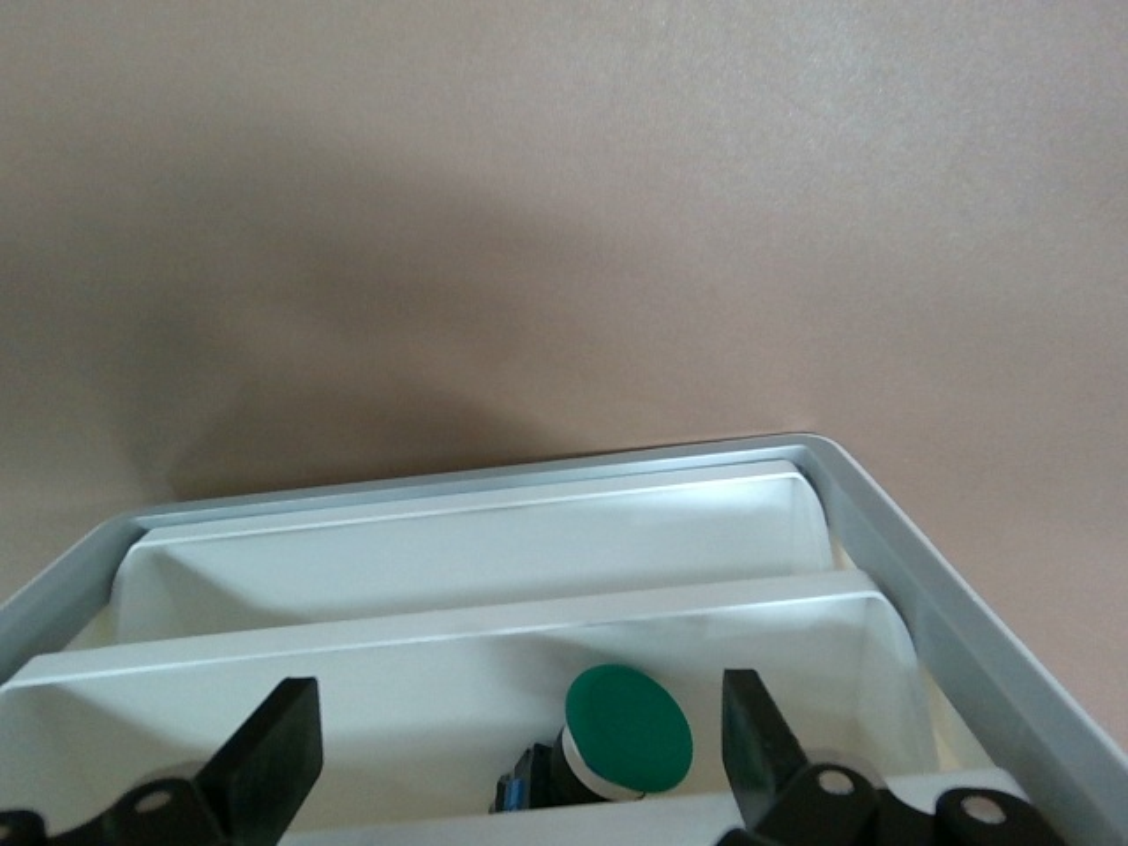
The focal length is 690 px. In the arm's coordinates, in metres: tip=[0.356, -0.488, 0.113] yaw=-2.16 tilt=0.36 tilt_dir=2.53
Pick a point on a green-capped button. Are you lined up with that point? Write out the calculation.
Green-capped button: pixel (628, 727)
Going straight down, the gripper lands at: (542, 481)
Gap right in the picture ≈ 0.025 m
Gap up in the picture ≈ -0.025 m
Picture right, in the arm's axes = (cos(yaw), sin(yaw)) = (cos(-2.16), sin(-2.16)) = (-0.556, -0.831)
Picture up, in the arm's axes = (-sin(yaw), cos(yaw)) = (0.831, -0.556)
Move = gap right · picture right + gap up · picture up = 0.025 · (-0.556, -0.831) + (-0.025) · (0.831, -0.556) = (-0.035, -0.007) m
Target = tip + move = (0.356, -0.488) + (-0.035, -0.007) = (0.321, -0.495) m
Length of the move = √((-0.035)² + (-0.007)²) = 0.036 m
Lined up (within 0.02 m)? 0.036 ≥ 0.02, so no
